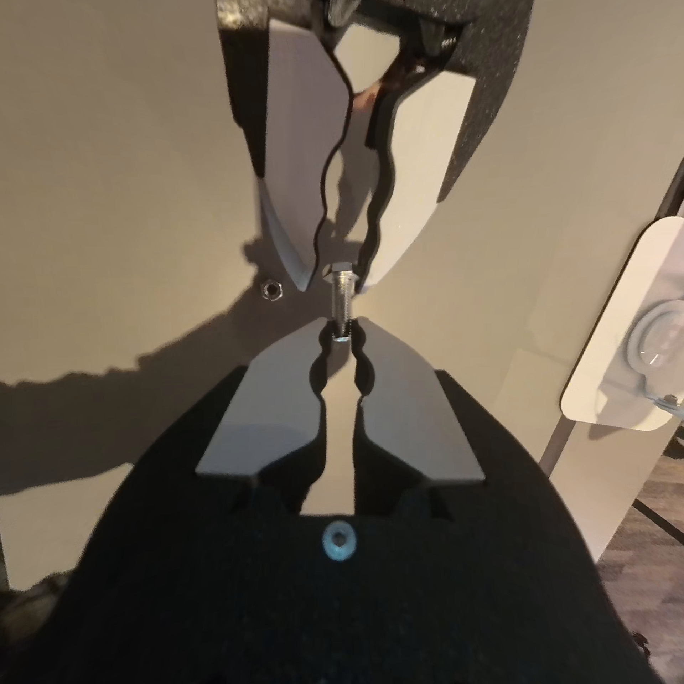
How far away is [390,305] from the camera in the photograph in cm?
26.9

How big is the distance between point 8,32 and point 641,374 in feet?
2.03

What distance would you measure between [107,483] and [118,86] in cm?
33.6

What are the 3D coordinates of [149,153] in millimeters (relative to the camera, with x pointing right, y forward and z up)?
(-140, 209, 137)

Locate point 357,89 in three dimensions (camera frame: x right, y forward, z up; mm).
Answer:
(7, 124, 109)

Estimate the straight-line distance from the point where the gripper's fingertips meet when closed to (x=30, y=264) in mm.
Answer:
255

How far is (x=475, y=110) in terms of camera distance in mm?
104

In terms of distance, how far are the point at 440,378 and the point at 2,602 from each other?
218mm

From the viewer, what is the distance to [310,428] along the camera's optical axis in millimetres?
74

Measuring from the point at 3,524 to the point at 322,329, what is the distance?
41.0 cm

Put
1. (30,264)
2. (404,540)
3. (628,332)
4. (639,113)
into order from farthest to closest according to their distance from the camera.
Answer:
(628,332) > (639,113) > (30,264) > (404,540)

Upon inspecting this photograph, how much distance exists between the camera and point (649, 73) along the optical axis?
0.24 meters

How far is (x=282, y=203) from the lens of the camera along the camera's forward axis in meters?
0.11

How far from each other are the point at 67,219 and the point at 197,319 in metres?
0.11

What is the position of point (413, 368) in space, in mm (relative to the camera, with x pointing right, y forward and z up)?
(24, 96, -9)

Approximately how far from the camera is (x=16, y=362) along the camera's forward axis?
239 millimetres

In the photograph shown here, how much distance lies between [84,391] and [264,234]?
212 millimetres

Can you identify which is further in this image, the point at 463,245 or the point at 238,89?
the point at 463,245

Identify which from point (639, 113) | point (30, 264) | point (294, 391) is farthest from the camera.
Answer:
point (639, 113)

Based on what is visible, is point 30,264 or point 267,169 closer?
point 267,169

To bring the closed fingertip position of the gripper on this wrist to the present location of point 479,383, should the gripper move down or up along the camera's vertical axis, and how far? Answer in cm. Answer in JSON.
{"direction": "down", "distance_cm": 5.4}

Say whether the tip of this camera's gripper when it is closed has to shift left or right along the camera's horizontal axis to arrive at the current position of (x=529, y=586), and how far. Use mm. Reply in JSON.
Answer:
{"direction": "right", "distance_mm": 29}

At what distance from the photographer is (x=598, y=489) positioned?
1.266ft

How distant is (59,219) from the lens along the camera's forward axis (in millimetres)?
214

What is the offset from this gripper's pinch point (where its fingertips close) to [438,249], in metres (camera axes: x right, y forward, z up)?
(0.087, 0.116, 0.075)

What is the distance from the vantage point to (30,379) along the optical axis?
0.24 metres

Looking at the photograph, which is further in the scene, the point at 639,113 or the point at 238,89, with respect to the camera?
the point at 639,113
